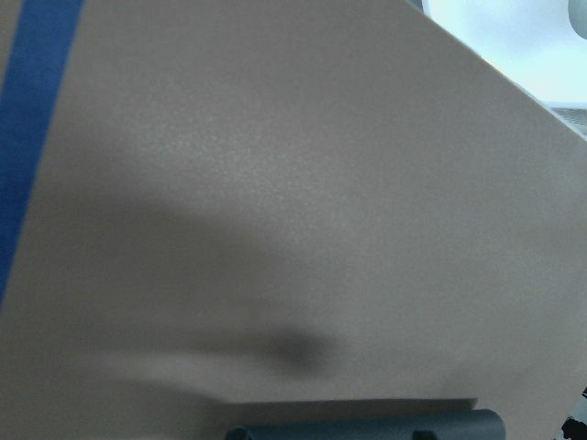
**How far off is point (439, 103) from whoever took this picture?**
15.2 centimetres.

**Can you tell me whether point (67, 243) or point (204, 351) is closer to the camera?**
Point (67, 243).

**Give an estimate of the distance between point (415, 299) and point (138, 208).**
12.9 centimetres.

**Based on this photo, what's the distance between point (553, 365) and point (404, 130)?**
25.3 centimetres.

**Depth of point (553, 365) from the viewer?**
30.3 centimetres.

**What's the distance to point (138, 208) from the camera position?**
11.4 centimetres.

